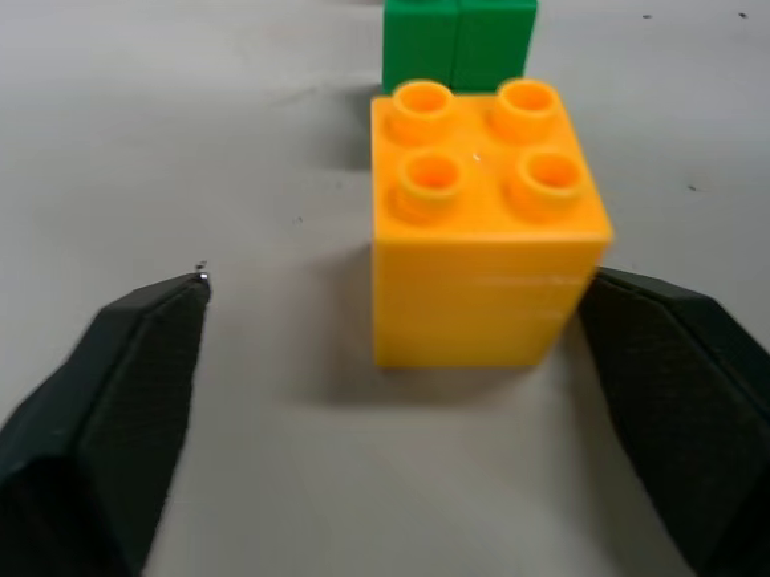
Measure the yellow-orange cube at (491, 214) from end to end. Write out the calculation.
Physical size ≈ 4.7 cm
Endpoints: (491, 94), (491, 366)
Size in the image = 366 - 94 = 272 px
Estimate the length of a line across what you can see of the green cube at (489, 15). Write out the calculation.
Physical size ≈ 1.6 cm
Endpoints: (460, 15), (534, 16)
Size in the image = √((534 - 460)² + (16 - 15)²) = 74 px
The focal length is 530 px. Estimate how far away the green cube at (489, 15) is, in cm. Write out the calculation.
Depth = focal length × physical size / size in the image = 530 × 1.6 / 74 = 11.5 cm
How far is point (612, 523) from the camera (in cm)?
8.1
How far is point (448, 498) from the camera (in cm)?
8.5
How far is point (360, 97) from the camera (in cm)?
15.1
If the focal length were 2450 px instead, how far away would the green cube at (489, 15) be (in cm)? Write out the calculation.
Depth = focal length × physical size / size in the image = 2450 × 1.6 / 74 = 53.0 cm
